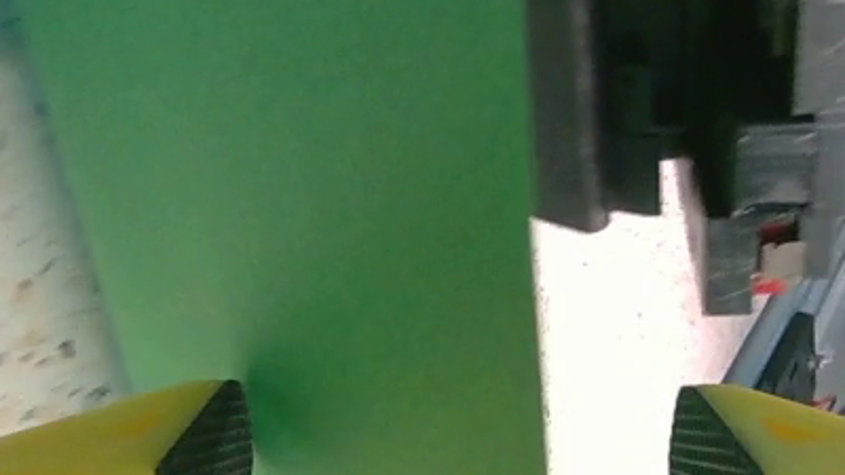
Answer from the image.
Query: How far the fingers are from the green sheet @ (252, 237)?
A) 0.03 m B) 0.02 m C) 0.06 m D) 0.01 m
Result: A
